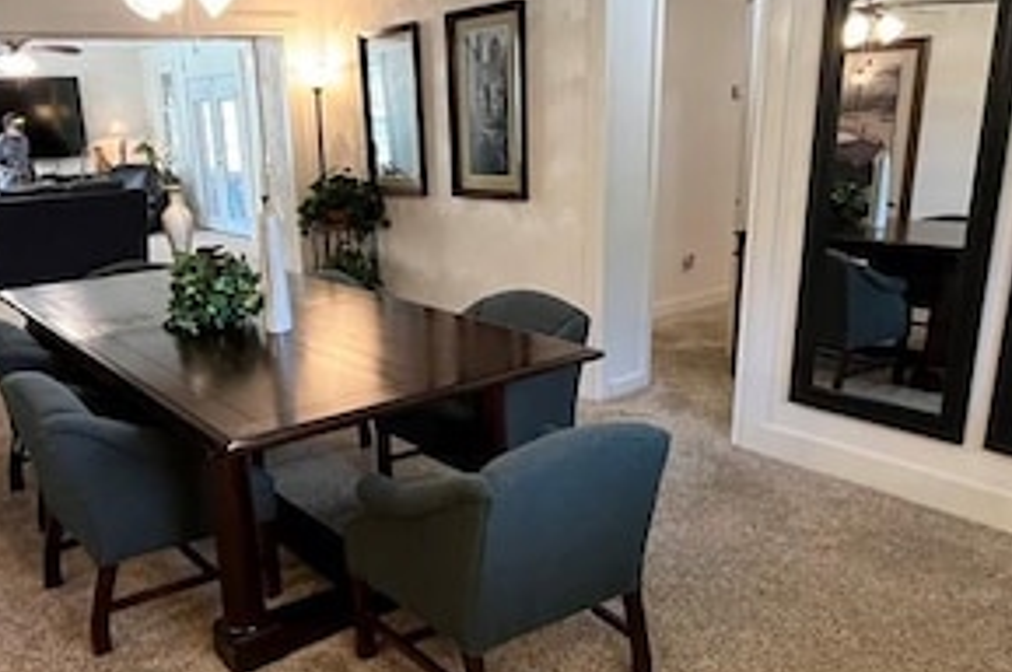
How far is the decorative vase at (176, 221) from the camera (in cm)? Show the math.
Edges: (168, 187), (188, 252)
Real size ≈ 27.1 cm
Apparent size = sqrt((188 - 168)^2 + (252 - 187)^2) = 68 px
Focal length ≈ 900 px
Depth = focal length * real size / apparent size = 900 * 27.1 / 68 = 358.7 cm
